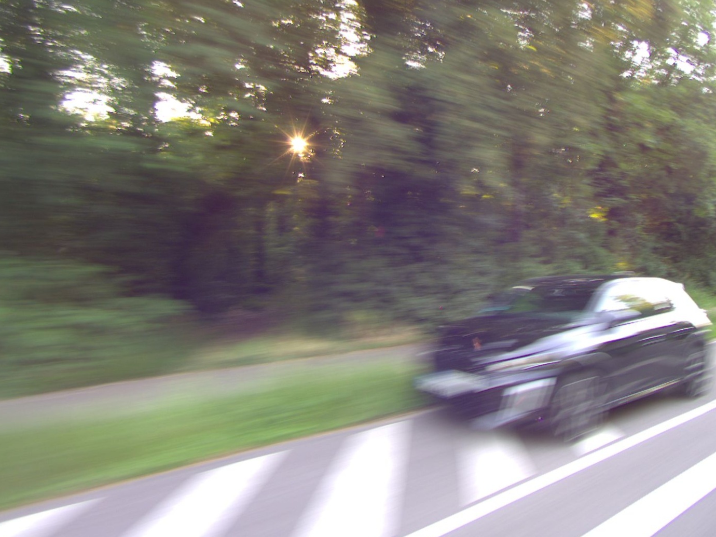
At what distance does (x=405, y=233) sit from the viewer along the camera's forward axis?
38.9ft

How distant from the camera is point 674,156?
20870 millimetres

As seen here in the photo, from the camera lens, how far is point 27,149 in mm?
8448

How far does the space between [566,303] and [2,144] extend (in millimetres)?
8879

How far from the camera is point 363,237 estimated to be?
12.0m

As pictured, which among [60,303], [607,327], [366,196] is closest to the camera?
[607,327]

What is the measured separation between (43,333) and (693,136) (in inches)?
714

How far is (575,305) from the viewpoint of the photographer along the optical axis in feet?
20.3

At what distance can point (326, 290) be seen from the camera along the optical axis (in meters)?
12.0

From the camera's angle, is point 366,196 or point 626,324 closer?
point 626,324

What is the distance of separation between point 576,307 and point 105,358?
6.62 metres

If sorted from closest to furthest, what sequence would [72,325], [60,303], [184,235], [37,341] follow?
[37,341], [72,325], [60,303], [184,235]

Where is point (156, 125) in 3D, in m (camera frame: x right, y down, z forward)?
(-2.50, -1.72, 6.67)

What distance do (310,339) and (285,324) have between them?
4.38 ft

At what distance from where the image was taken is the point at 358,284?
11.6 meters

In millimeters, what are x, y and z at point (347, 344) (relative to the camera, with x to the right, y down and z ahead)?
(-187, 1425, 10062)

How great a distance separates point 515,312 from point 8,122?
8456 mm

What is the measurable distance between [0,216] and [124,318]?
4284 millimetres

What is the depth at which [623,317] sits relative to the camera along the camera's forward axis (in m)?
4.86

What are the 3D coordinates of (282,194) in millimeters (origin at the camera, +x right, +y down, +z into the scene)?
(-2815, -2692, 19874)

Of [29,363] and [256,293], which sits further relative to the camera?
[256,293]

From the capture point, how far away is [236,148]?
53.7ft

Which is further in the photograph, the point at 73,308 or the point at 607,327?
the point at 73,308
